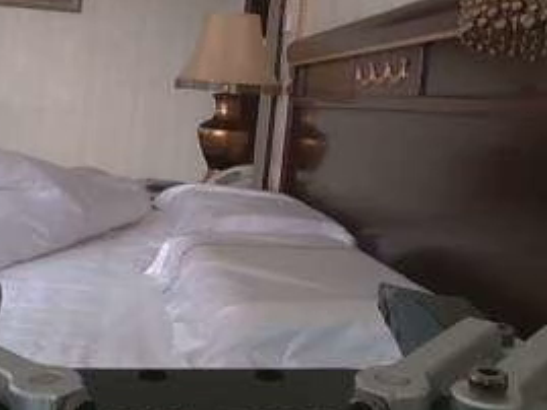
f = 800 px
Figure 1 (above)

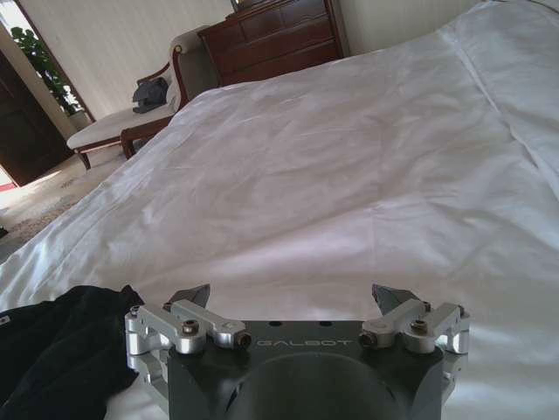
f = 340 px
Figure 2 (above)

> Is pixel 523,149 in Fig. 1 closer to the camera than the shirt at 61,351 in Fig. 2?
No.
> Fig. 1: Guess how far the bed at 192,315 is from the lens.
About 1.2 m.
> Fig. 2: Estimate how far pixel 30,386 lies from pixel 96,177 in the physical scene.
About 3.5 m.
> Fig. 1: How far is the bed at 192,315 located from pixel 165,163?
About 3.4 m.
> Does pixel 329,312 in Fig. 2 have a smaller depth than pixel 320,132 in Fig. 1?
Yes.
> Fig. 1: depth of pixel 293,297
About 1.2 m.
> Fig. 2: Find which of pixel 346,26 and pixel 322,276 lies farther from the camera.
Pixel 346,26.
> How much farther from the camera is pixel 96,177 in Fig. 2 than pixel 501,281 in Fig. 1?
2.2 m.
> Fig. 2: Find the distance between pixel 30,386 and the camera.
About 0.4 m.
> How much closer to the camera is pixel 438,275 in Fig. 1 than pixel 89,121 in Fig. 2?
3.0 m.
